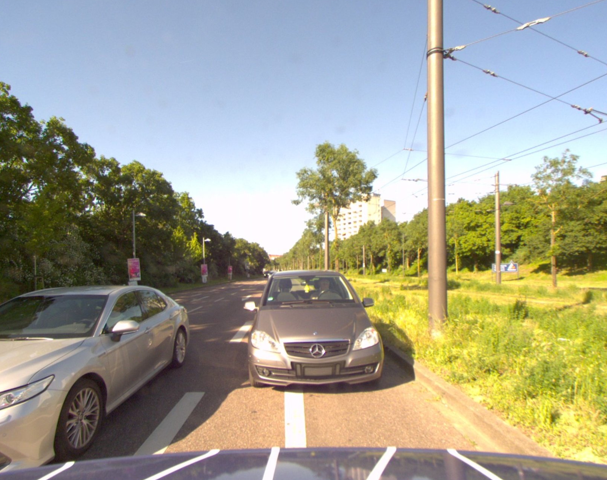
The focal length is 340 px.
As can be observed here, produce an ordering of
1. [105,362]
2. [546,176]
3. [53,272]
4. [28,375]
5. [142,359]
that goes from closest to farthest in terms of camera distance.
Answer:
[28,375] < [105,362] < [142,359] < [53,272] < [546,176]

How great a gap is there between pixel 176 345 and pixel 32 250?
17227 millimetres

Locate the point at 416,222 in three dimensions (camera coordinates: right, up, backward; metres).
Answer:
(12.38, 1.76, -40.13)

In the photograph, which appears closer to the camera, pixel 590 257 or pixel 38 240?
pixel 38 240

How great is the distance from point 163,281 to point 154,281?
6.61ft

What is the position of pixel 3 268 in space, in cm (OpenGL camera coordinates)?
(-1555, -143, -1637)

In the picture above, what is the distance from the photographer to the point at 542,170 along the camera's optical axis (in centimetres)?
2248

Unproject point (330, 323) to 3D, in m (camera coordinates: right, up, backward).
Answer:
(0.33, -1.11, -4.48)

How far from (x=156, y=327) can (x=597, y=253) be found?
165 feet

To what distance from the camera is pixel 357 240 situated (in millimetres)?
63693

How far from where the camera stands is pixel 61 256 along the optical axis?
21896mm

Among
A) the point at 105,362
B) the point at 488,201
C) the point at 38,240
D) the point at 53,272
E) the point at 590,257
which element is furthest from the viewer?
the point at 488,201

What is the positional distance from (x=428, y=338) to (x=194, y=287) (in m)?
33.4

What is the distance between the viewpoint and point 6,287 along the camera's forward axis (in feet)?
51.1

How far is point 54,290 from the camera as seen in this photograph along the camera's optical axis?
1853 cm

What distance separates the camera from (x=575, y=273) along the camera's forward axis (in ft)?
123

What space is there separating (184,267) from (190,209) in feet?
37.3

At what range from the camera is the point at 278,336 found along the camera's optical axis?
14.3ft

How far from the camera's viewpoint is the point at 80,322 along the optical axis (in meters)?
5.13

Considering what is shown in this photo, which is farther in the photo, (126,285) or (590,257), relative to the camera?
(590,257)

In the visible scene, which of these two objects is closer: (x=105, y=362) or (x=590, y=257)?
(x=105, y=362)

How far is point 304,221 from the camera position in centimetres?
3268

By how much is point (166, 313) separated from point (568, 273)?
4438 cm
